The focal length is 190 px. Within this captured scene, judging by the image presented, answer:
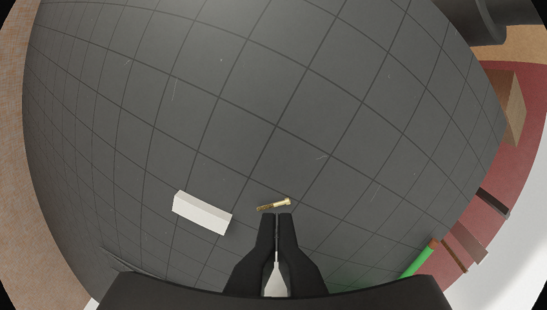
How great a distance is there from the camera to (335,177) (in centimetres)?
15.4

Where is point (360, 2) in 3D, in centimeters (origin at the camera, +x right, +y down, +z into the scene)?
(7.0, -12.2, 10.3)

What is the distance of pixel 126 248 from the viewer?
220mm

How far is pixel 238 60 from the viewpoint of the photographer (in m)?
0.126

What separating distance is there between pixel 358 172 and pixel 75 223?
539mm

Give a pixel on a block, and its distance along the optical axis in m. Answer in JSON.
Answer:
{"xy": [201, 212], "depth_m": 0.159}

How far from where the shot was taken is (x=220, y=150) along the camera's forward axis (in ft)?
0.495

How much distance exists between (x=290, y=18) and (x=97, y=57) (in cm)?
21.2

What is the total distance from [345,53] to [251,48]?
0.071m

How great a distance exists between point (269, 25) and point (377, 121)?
0.113 meters

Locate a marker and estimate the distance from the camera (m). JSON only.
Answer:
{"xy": [420, 258], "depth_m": 0.180}

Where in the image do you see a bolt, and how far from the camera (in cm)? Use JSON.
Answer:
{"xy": [275, 204], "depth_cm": 16.0}

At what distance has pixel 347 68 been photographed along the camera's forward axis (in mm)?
124

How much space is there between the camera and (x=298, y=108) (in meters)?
0.137

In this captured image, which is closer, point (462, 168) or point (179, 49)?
point (179, 49)

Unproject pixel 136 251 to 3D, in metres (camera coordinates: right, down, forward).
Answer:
(-0.222, 0.156, 0.217)

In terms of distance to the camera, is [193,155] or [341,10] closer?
[341,10]

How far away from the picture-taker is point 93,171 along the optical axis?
0.561 ft

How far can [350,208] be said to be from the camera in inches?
6.47

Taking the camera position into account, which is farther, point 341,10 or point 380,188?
point 380,188
